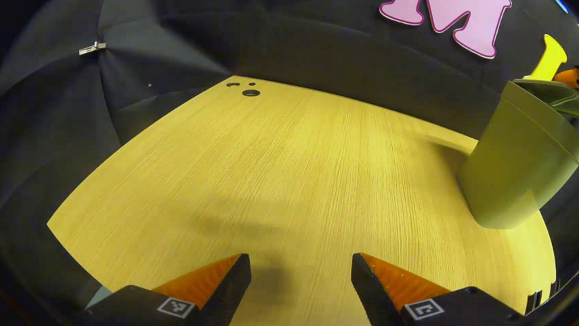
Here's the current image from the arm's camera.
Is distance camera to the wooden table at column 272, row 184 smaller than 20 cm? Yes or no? No.
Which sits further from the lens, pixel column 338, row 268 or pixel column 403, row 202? That would be pixel column 403, row 202.
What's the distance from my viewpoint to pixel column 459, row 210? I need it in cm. About 32.7 cm from the camera.
